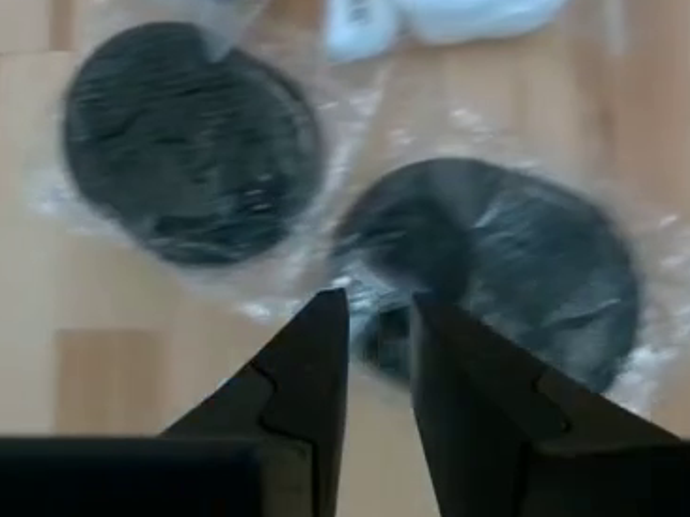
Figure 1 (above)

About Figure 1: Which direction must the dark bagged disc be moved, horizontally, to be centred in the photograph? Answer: right
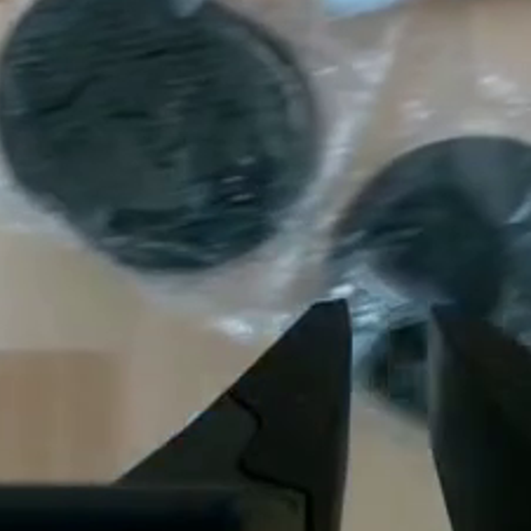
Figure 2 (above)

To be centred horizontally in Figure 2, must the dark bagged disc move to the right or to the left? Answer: right
